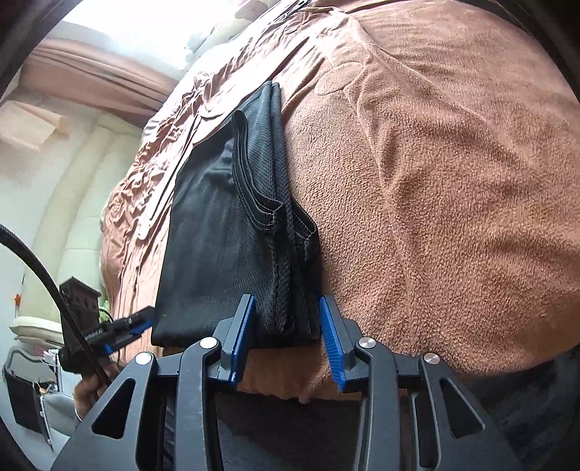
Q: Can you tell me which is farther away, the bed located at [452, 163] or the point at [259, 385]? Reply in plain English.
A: In terms of distance to the camera, between the bed located at [452, 163] and the point at [259, 385] the larger belongs to the point at [259, 385].
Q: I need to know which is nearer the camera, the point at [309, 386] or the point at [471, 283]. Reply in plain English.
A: Measured from the camera, the closer of the point at [309, 386] and the point at [471, 283] is the point at [471, 283].
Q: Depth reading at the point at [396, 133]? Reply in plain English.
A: In camera coordinates, the point at [396, 133] has a depth of 0.114 meters.
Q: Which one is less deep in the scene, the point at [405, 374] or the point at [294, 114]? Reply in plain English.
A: When the point at [405, 374] and the point at [294, 114] are compared by distance to the camera, the closer is the point at [405, 374].
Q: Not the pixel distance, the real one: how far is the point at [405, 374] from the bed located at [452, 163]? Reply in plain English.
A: The estimated distance from the bed located at [452, 163] to the point at [405, 374] is 0.099 meters.
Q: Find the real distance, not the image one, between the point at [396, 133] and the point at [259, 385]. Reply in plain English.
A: Measured point to point, the point at [396, 133] and the point at [259, 385] are 0.191 meters apart.
